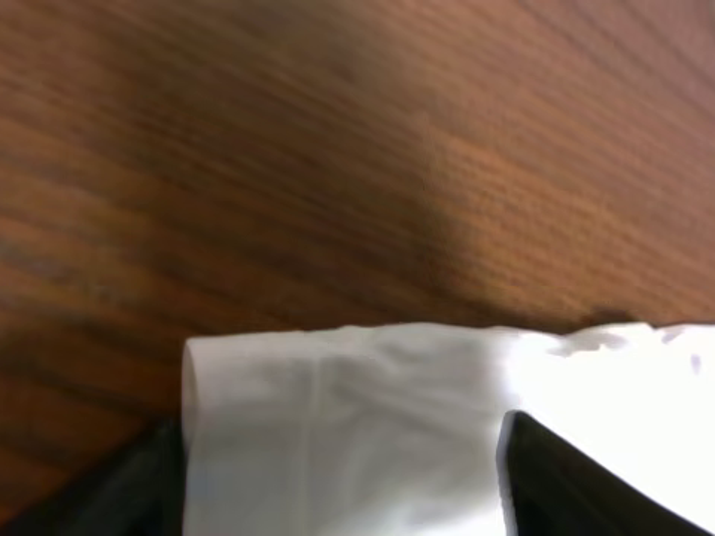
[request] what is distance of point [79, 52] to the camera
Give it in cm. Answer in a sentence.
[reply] Looking through the camera, point [79, 52] is about 10.4 cm away.
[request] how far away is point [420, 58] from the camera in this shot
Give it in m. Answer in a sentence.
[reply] Measured from the camera, point [420, 58] is 0.141 m away.
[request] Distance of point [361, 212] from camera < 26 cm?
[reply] yes
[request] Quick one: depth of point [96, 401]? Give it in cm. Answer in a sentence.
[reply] The distance from the camera to point [96, 401] is 9.4 cm.
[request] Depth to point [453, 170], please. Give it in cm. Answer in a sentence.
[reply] Point [453, 170] has a depth from the camera of 13.9 cm.
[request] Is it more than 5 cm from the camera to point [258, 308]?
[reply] yes
